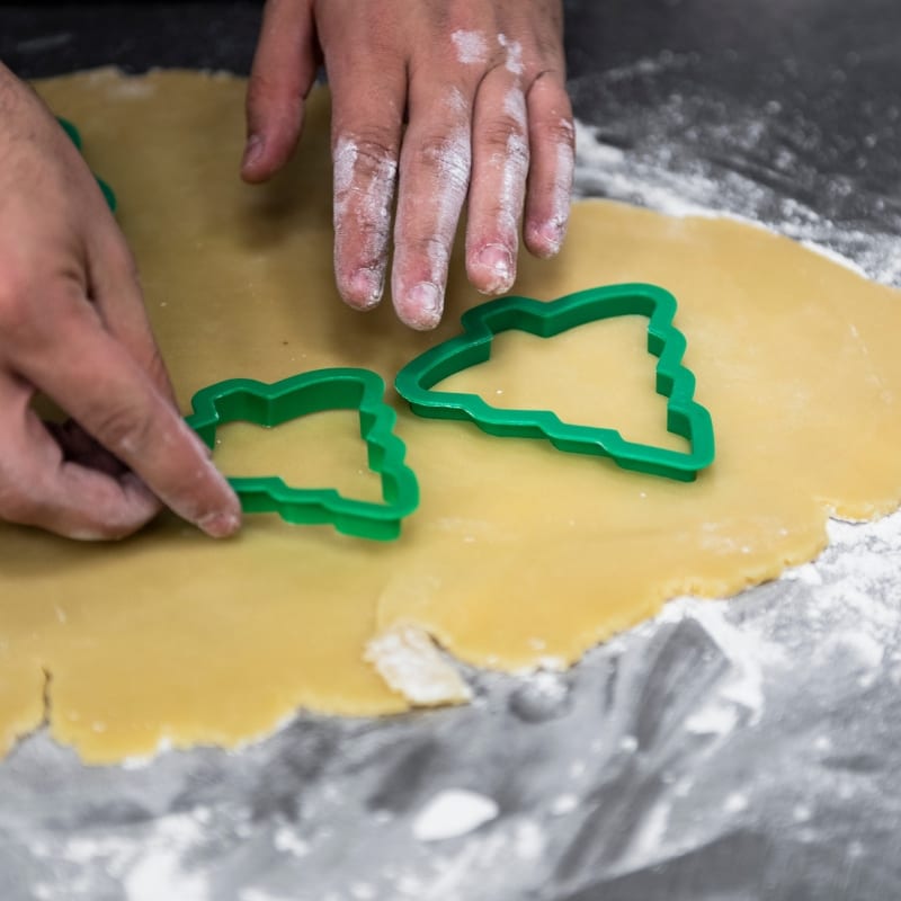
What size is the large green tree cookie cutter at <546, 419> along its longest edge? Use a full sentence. The longest side of the large green tree cookie cutter at <546, 419> is approximately 8.8 cm.
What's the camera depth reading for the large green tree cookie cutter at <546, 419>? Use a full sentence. Judging by eye, the large green tree cookie cutter at <546, 419> is 53.2 cm from the camera.
